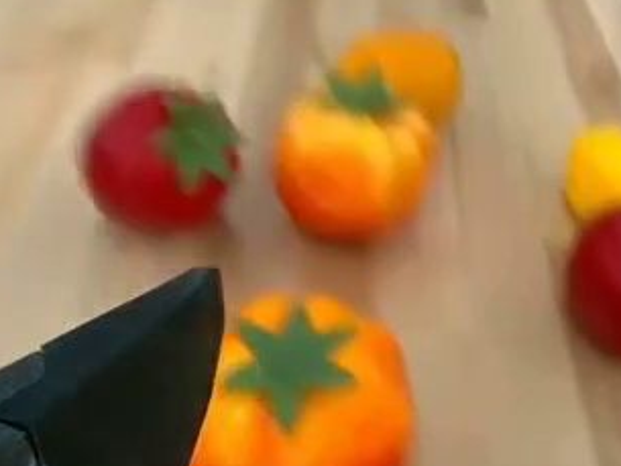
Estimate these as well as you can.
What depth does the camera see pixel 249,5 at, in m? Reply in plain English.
From where the picture was taken, pixel 249,5 is about 0.469 meters away.
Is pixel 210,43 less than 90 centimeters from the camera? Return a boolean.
True
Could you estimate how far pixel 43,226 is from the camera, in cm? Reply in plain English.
Relative to the camera, pixel 43,226 sits at a depth of 31.7 centimeters.
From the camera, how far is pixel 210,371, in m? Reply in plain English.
The camera sees pixel 210,371 at a depth of 0.104 meters.
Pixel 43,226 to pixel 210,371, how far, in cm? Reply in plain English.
The actual distance between pixel 43,226 and pixel 210,371 is close to 24.0 centimeters.
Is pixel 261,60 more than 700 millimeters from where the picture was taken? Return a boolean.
False
